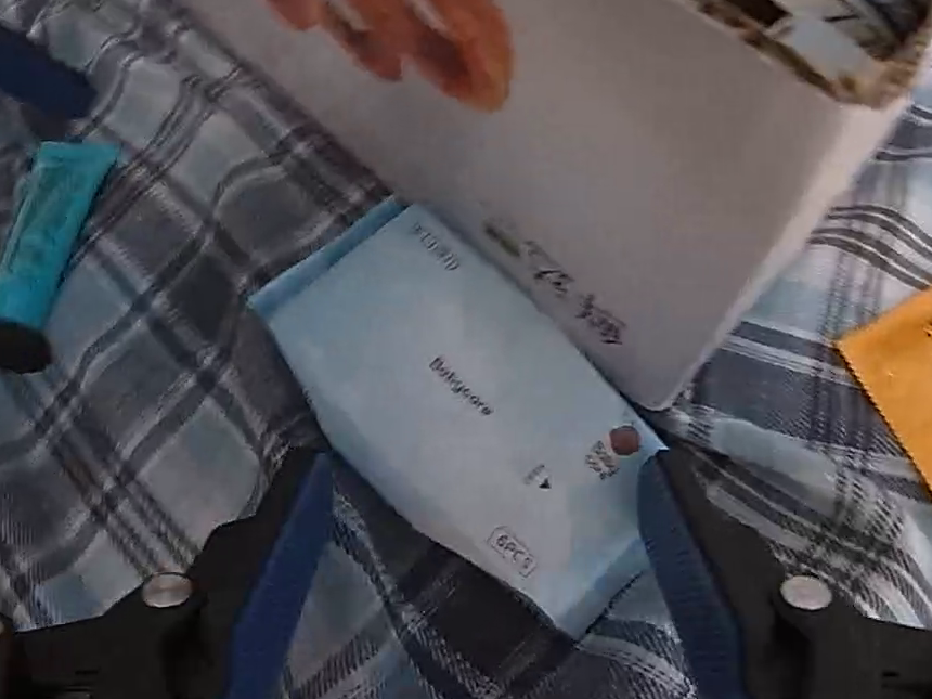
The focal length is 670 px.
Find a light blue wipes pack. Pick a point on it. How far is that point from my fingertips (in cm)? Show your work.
Where the fingertips would meet: at (486, 473), depth ≈ 12.9 cm
Light blue wipes pack: at (436, 376), depth ≈ 12.4 cm
Forward = object depth − fingertip depth = 12.4 − 12.9 = -0.5 cm
Right of the fingertips ≈ -1.0 cm
Down from the fingertips ≈ -2.0 cm
Straight-line distance = √(forward² + right² + down²) = √((-0.5)² + (-1.0)² + (-2.0)²) = 2.3 cm
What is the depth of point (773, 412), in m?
0.128
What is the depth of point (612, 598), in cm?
11.2
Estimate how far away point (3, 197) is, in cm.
16.2
